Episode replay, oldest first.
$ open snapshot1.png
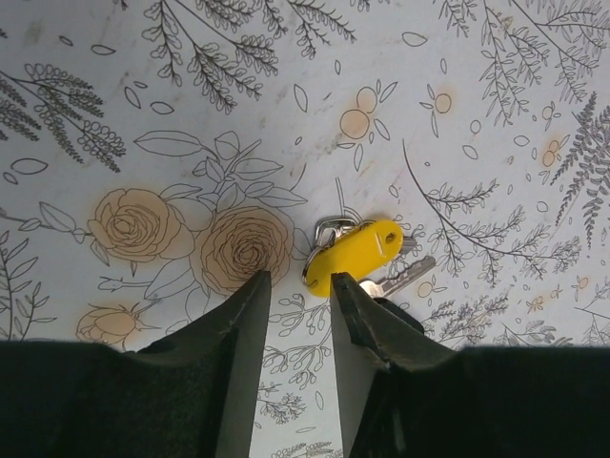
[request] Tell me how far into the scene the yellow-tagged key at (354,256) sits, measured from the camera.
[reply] Approximately 15.7 centimeters.
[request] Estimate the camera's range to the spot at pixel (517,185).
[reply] Approximately 18.7 centimeters.
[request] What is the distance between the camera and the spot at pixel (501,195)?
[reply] Approximately 18.5 centimeters.
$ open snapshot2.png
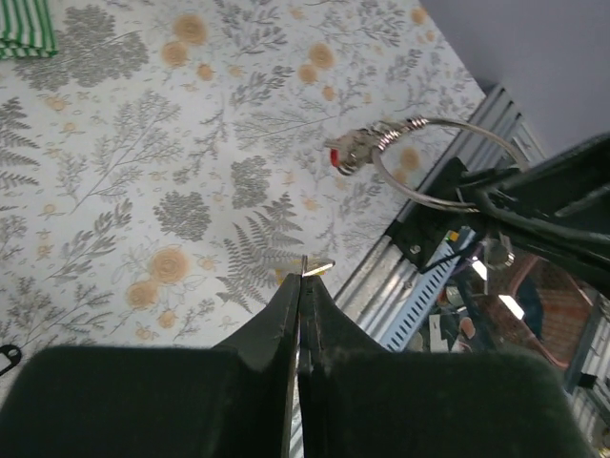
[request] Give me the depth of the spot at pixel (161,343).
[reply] Approximately 39.7 centimeters.
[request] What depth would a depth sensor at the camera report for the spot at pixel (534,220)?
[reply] Approximately 16.4 centimeters.
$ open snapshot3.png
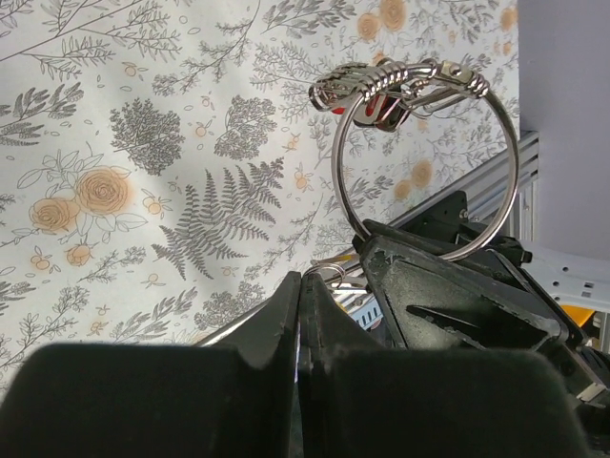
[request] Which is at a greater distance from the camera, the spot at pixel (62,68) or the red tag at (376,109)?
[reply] The spot at pixel (62,68).
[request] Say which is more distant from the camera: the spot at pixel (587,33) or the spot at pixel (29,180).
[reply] The spot at pixel (587,33).
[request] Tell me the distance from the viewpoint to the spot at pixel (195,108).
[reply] Approximately 32.9 centimeters.
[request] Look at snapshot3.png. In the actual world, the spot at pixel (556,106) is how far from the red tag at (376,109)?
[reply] Approximately 60.1 centimeters.
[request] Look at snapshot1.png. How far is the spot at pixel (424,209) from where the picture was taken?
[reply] Approximately 17.0 centimeters.
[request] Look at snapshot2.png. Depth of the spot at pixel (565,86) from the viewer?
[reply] Approximately 64.3 centimeters.
